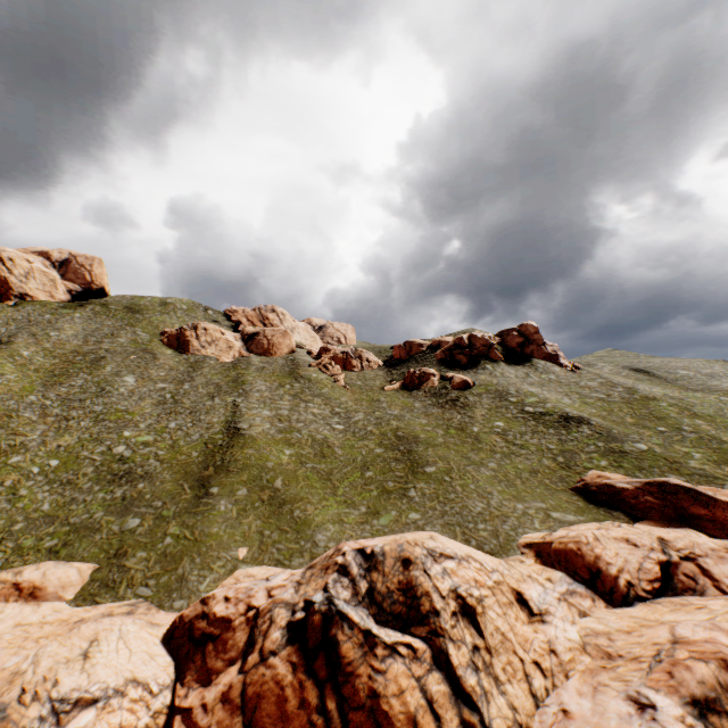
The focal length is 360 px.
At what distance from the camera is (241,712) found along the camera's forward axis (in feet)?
47.9

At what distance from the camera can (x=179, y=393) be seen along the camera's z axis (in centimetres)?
5306

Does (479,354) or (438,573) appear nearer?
(438,573)

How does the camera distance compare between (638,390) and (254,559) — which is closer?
(254,559)

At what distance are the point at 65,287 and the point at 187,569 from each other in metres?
79.2

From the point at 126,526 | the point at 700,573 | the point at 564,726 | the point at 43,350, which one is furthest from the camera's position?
the point at 43,350

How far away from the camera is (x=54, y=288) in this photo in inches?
2970

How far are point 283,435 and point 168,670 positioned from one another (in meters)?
27.3

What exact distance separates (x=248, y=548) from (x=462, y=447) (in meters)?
24.8

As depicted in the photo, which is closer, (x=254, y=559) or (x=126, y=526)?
(x=254, y=559)

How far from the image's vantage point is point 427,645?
50.9 feet

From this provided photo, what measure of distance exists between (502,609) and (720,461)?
33212 mm

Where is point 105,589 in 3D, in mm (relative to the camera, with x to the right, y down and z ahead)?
(-17229, 15033, 24234)

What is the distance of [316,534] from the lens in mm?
28797

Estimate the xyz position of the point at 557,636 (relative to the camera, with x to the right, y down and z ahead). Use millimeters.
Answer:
(9840, 13823, 18469)

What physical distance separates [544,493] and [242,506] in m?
27.2

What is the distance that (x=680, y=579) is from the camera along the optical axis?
22109mm

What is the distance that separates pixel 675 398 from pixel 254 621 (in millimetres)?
61012

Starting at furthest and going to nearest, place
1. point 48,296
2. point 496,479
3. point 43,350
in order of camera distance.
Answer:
point 48,296 → point 43,350 → point 496,479

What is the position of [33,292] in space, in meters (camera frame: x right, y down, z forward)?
(-65.99, -14.20, 72.69)

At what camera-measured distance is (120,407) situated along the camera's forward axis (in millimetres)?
47719

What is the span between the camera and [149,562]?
85.9 feet

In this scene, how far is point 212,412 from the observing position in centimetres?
4850
